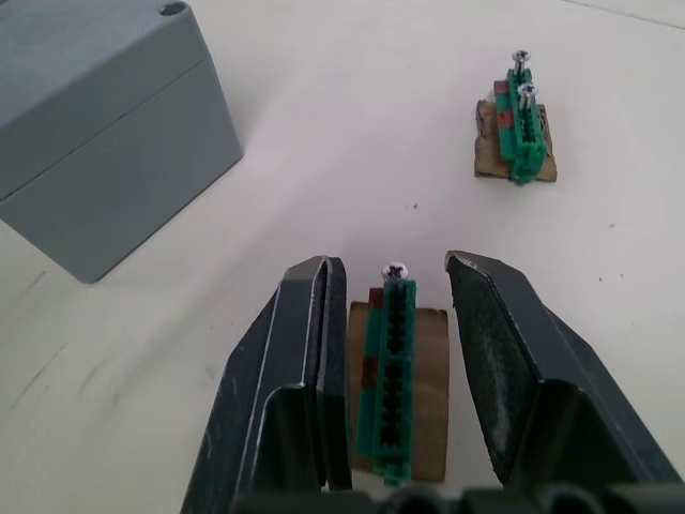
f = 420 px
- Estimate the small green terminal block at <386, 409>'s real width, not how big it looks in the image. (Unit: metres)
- 0.012m
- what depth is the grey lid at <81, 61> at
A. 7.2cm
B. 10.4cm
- B.
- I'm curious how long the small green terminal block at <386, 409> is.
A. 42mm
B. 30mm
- A.
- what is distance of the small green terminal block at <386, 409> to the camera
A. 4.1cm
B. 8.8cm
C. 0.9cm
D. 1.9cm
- B.
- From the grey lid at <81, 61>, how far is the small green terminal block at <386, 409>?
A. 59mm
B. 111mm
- B.
